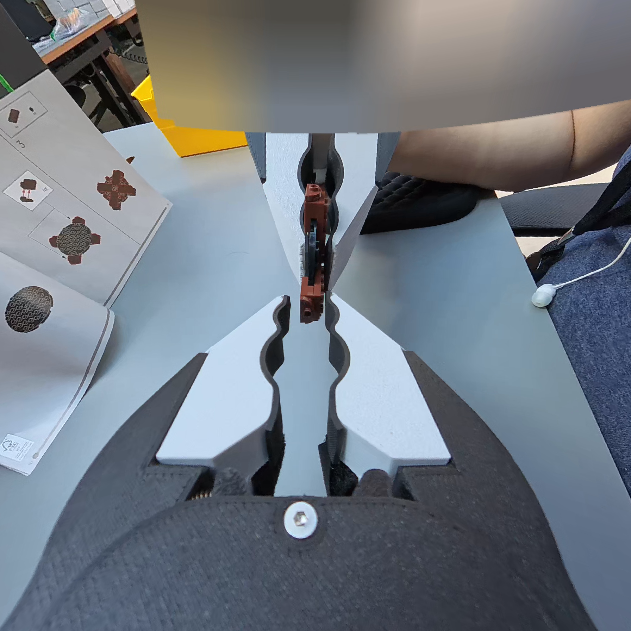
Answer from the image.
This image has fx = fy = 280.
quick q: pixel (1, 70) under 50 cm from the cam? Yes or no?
Yes.
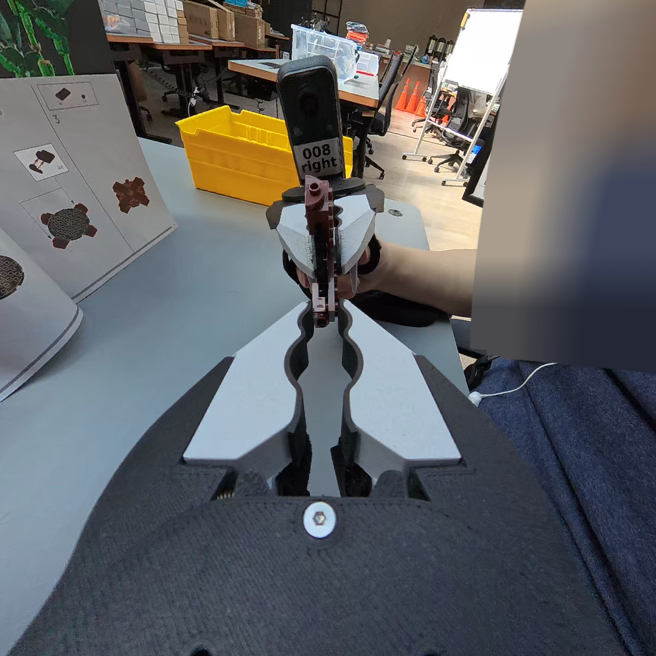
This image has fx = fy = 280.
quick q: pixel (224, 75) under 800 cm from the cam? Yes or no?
Yes.
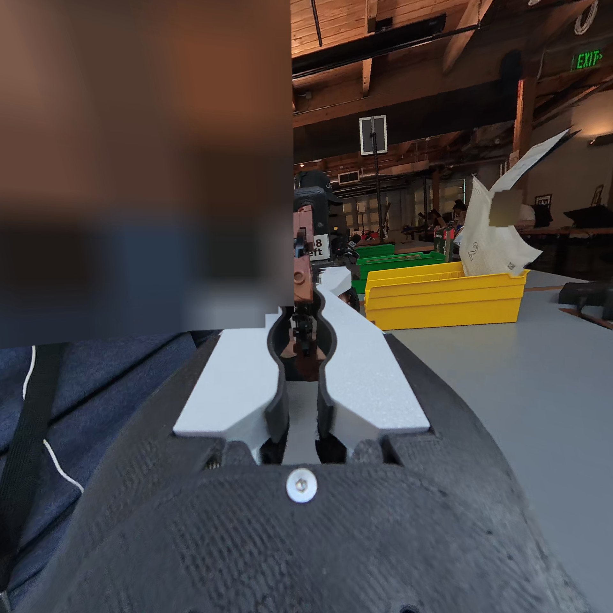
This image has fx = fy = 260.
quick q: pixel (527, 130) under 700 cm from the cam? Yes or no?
Yes.
